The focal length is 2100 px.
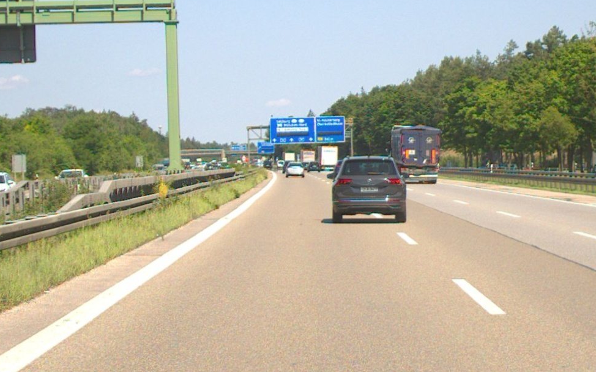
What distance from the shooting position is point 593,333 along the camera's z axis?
19.2 meters

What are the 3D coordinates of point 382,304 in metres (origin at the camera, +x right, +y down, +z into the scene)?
(0.95, 1.31, 23.43)

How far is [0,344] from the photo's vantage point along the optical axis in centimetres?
1830

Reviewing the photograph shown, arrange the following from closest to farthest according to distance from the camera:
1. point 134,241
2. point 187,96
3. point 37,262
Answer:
point 37,262, point 134,241, point 187,96

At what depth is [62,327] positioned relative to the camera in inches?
786

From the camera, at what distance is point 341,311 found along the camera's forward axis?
22.3 meters

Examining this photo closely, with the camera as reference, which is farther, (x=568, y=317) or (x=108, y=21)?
(x=108, y=21)

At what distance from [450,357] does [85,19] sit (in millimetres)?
63473

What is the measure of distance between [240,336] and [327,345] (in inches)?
46.1

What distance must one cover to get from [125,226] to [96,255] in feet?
24.8

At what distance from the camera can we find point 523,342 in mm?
18498

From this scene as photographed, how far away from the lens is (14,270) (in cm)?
2516

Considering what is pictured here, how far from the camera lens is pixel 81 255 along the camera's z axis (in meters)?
28.9

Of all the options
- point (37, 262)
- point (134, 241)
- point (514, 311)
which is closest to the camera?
point (514, 311)

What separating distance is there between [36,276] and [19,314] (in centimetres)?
305

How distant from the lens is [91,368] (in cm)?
1607

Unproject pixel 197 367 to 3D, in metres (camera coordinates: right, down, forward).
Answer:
(-0.77, 1.39, 16.23)

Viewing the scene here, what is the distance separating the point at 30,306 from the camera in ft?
71.0

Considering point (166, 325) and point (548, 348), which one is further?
point (166, 325)

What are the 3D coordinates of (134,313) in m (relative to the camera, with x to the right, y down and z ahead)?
(-1.70, 1.32, 21.88)

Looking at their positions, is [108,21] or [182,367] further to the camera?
[108,21]

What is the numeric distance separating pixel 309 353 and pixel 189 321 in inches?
138

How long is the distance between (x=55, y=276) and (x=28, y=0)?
5658cm
